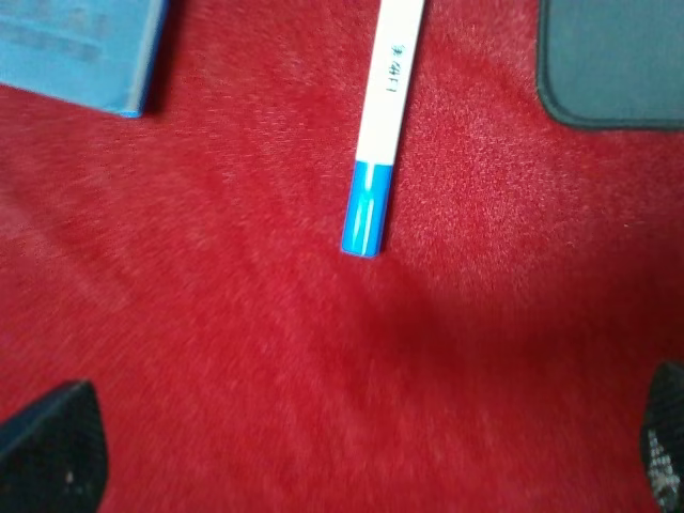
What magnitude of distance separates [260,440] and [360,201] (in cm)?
10.7

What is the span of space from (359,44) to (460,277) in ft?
0.341

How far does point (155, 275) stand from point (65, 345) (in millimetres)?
46

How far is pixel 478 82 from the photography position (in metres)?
0.269

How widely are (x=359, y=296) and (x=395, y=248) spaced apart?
2.5cm

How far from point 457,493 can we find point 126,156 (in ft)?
0.635

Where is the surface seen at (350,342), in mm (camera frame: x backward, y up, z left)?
(-270, -38, -4)

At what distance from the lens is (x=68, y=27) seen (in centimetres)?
24.3

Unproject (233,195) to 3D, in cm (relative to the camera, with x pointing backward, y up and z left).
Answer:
(-26.6, 2.3, 4.4)

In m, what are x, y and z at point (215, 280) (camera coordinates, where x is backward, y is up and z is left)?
(-0.267, -0.012, 0.052)

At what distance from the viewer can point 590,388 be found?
274mm

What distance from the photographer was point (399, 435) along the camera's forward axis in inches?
10.67

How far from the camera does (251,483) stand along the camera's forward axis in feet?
0.883

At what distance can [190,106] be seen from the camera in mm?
262

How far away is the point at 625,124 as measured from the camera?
0.266 m

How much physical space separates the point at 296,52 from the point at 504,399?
16.6 cm

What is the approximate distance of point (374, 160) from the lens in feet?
0.826

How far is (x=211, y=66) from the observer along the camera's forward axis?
0.859 feet
